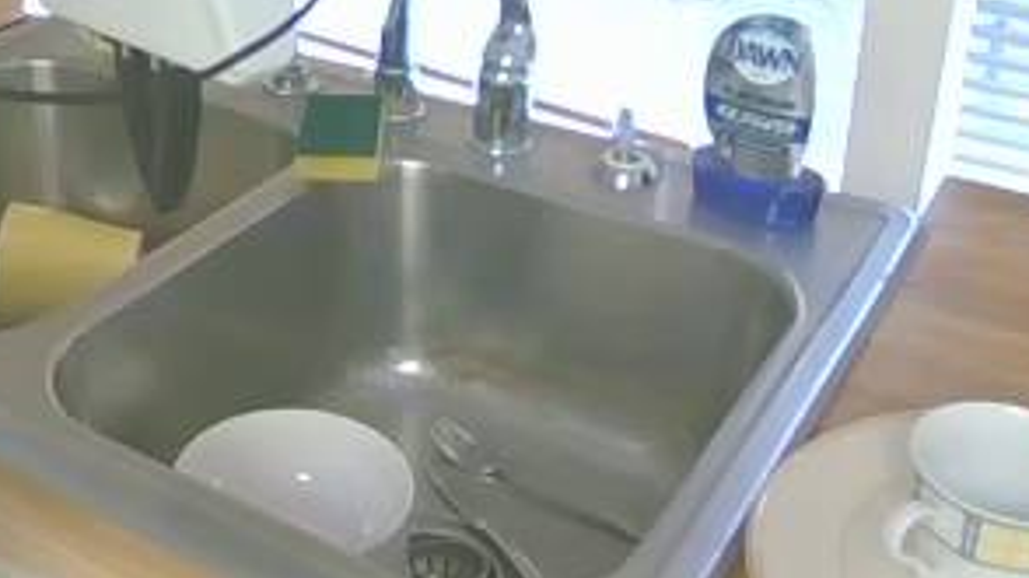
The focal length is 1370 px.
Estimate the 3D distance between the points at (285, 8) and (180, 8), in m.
0.053
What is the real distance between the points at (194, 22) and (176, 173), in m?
0.118
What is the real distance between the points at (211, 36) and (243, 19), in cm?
2.1
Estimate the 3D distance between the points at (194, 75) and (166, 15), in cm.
5.6
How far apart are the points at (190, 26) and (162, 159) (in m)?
0.102
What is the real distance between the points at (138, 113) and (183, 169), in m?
0.039
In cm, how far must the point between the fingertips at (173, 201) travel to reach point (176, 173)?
2.4
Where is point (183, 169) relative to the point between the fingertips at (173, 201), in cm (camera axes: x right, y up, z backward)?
0.8, 1.8, 1.5
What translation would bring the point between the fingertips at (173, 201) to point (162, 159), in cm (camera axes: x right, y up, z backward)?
-0.2, 2.4, 2.8
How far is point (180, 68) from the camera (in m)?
0.711
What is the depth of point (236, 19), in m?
0.632
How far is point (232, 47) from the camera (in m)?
0.634
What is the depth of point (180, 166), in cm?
74.4
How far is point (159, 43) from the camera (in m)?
0.687
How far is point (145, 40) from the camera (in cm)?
69.8
